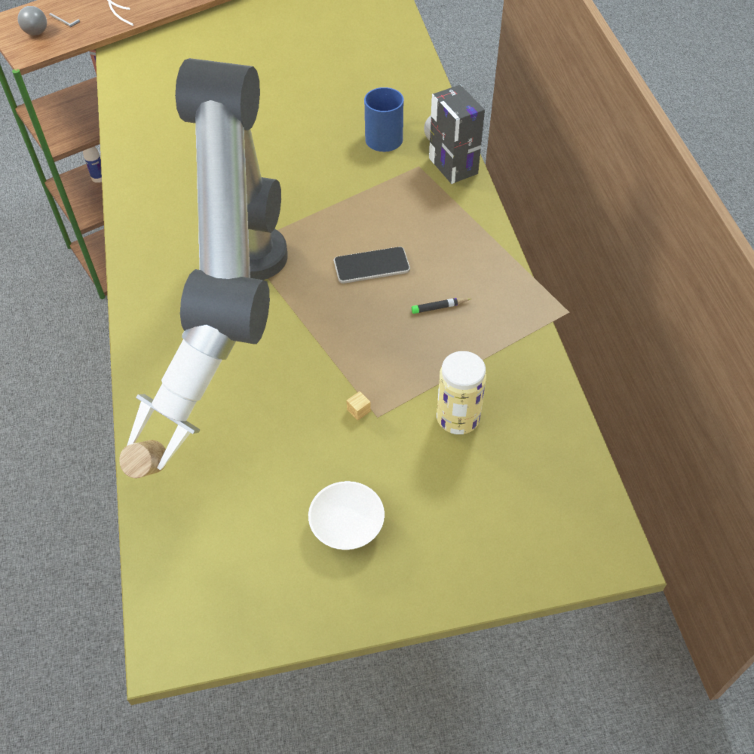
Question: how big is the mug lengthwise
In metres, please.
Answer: 0.13 m

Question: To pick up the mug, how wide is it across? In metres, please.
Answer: 0.08 m

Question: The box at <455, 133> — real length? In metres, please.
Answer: 0.20 m

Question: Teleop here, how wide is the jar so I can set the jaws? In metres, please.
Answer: 0.07 m

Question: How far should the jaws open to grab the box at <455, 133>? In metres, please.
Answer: 0.11 m

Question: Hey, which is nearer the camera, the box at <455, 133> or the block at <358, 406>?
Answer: the block

